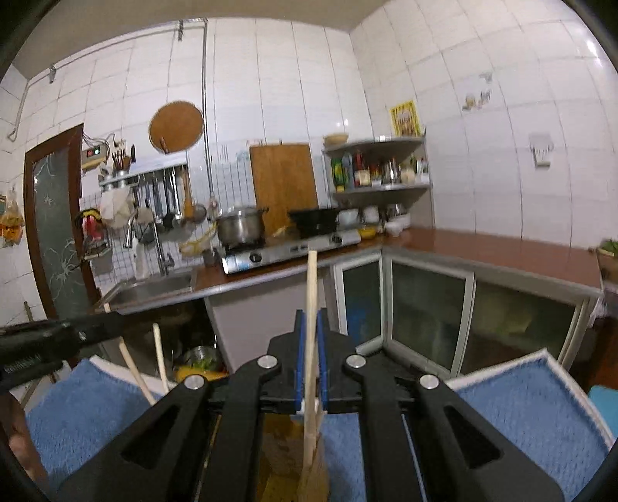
How far is the spot at (202, 369) from where the picture was taken?
=> approximately 996 mm
What's the as-the-crow-flies distance from the spot at (231, 273) to the spot at (202, 369)?
=> approximately 520 mm
Depth estimate for the spot at (231, 273), please.
=> approximately 1025 mm
The spot at (139, 181) vs the spot at (460, 269), which is nearer the lens?
=> the spot at (460, 269)
